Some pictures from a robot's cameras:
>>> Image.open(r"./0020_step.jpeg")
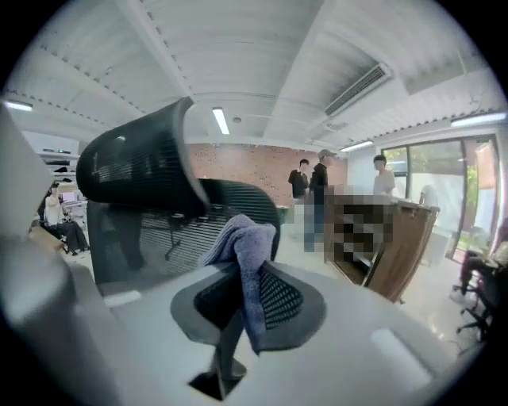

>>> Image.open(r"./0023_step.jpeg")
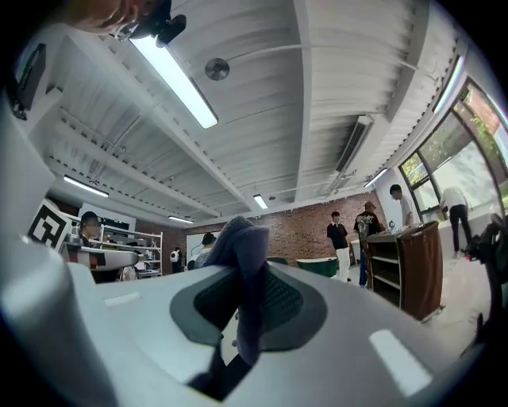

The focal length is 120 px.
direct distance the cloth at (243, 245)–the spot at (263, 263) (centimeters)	2.5
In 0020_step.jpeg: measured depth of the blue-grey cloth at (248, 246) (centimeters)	9.1
